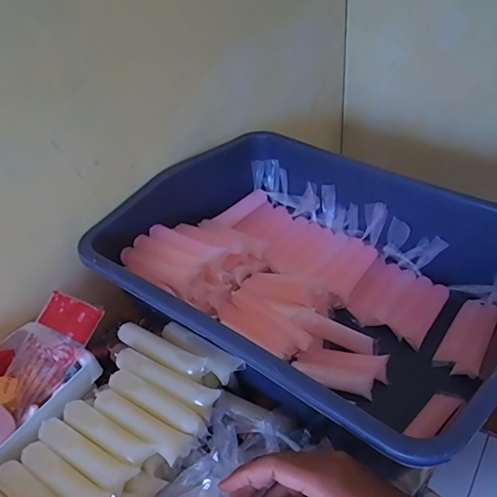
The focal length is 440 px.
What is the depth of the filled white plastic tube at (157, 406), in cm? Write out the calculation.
Edges: (111, 375), (204, 431)
Physical size: about 11.4 cm
Size in pixels = sqrt((204 - 111)^2 + (431 - 375)^2) = 109 px
Distance = focal length * physical size / size in pixels = 440 * 11.4 / 109 = 46.0 cm
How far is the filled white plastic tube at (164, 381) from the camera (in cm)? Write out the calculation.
Edges: (120, 350), (212, 405)
Physical size: about 11.6 cm
Size in pixels = sqrt((212 - 120)^2 + (405 - 350)^2) = 107 px
Distance = focal length * physical size / size in pixels = 440 * 11.6 / 107 = 47.7 cm
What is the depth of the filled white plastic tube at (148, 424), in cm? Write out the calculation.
Edges: (102, 391), (186, 455)
Physical size: about 10.7 cm
Size in pixels = sqrt((186 - 102)^2 + (455 - 391)^2) = 106 px
Distance = focal length * physical size / size in pixels = 440 * 10.7 / 106 = 44.4 cm
